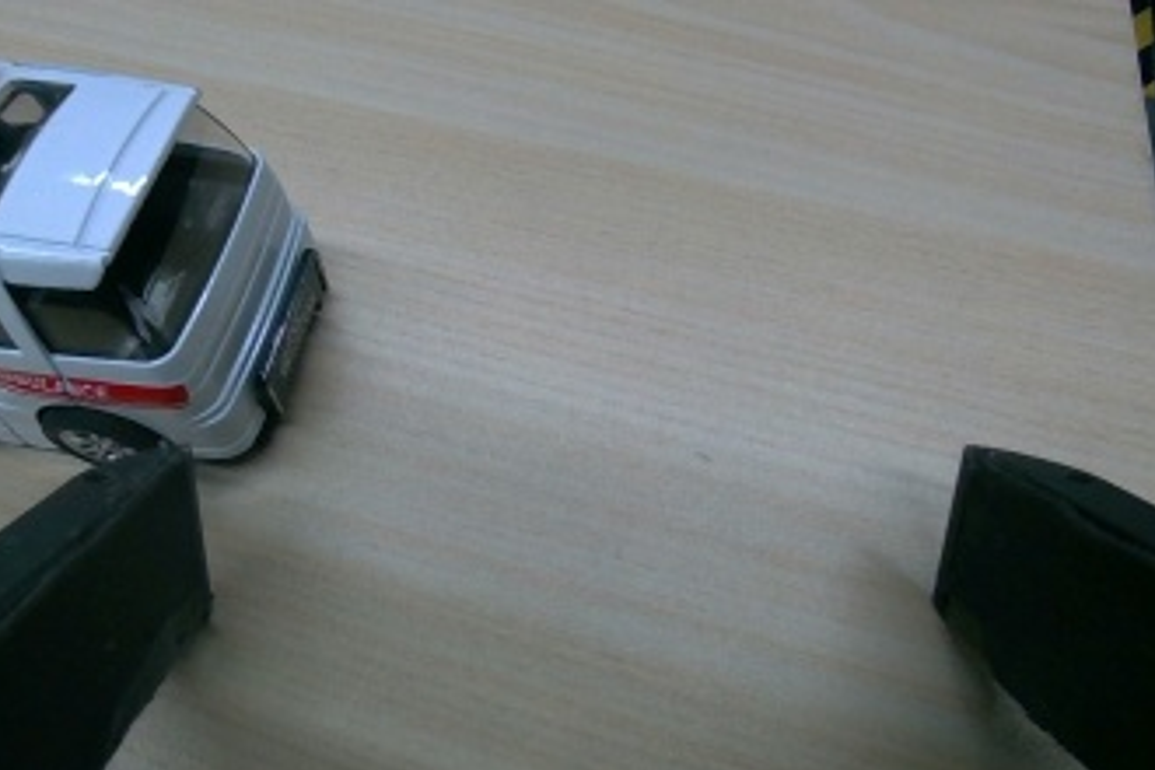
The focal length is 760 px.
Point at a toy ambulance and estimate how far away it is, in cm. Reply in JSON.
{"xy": [50, 271], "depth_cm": 7.5}
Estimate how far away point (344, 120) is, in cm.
13.9
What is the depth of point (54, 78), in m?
0.09
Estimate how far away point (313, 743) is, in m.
0.09
